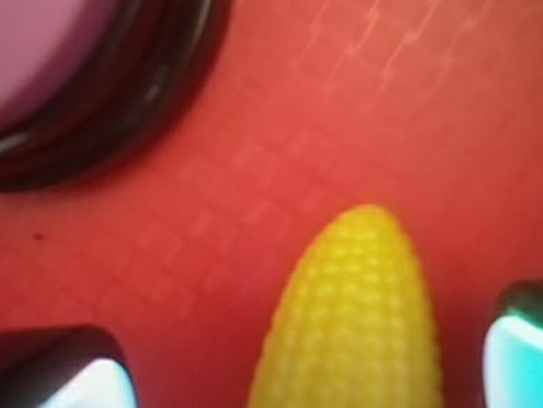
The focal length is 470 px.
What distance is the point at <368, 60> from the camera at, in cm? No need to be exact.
About 9 cm
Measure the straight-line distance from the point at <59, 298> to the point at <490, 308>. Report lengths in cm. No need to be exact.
About 9 cm
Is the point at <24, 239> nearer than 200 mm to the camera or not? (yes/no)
Yes
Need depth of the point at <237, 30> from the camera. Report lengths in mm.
About 93 mm
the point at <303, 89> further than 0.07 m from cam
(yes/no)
Yes
